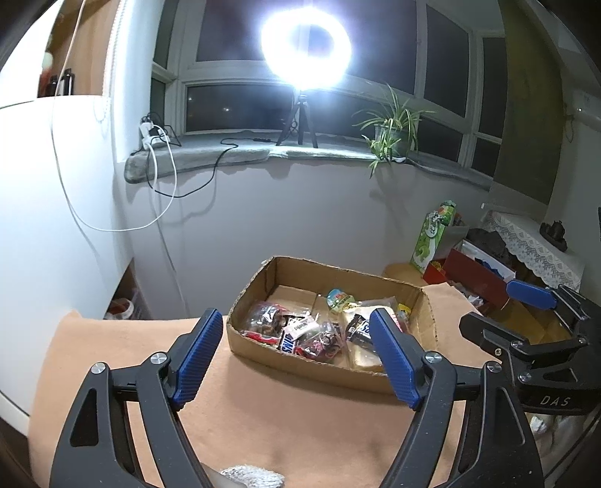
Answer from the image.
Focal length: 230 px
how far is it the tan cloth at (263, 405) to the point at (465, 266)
About 32.4 inches
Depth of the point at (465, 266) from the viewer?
About 27.2 inches
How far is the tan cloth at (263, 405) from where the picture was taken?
About 8.7 inches
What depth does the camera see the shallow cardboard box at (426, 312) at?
About 11.7 inches
